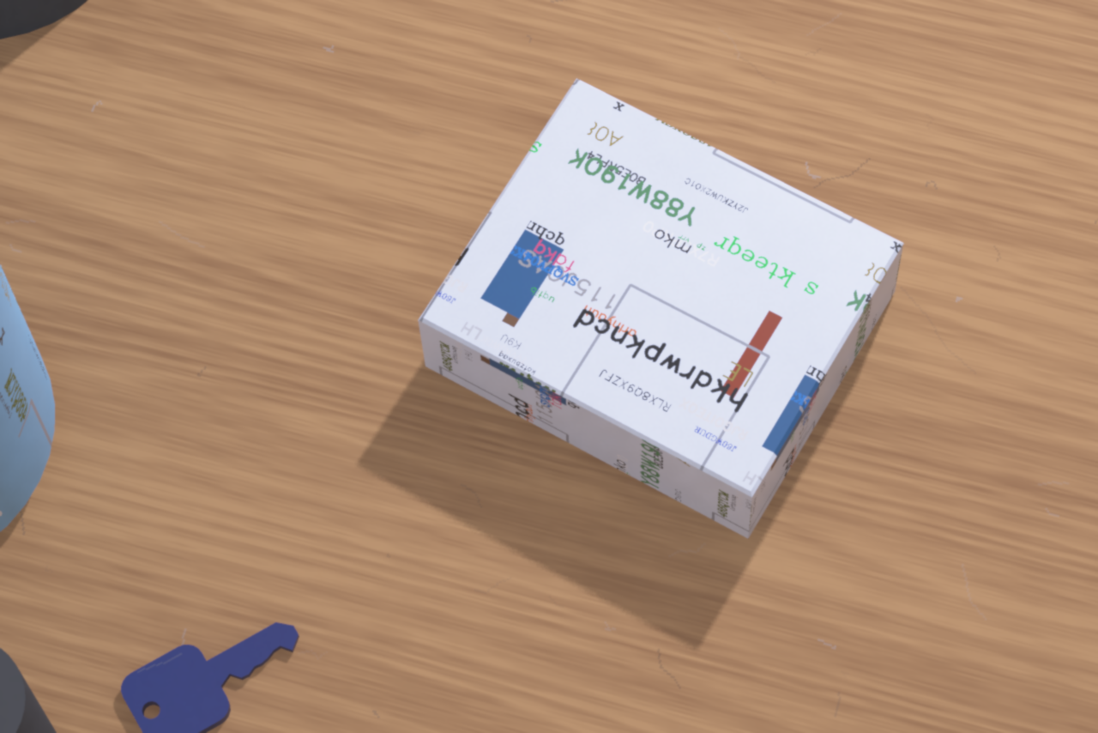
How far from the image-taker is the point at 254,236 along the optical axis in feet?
2.414

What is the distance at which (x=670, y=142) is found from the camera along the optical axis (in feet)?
2.334

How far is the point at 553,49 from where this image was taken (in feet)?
2.472

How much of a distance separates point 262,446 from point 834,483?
0.430ft

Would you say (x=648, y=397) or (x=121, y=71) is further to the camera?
(x=121, y=71)

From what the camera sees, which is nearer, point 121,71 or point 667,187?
point 667,187

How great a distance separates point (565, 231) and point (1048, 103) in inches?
4.99

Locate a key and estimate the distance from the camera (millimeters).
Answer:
(198, 681), 689 millimeters

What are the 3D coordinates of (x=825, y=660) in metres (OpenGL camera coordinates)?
(0.061, -0.065, -0.691)

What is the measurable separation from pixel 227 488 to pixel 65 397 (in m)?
0.045

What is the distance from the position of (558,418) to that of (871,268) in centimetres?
7.8

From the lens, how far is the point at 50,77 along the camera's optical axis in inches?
29.69

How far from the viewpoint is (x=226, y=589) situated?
27.60 inches

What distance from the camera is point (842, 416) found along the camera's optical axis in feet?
2.341

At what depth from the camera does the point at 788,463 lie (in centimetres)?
70.2

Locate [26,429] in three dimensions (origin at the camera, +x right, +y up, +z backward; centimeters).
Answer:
(-11.5, -1.4, -68.6)

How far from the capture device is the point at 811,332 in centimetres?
69.2
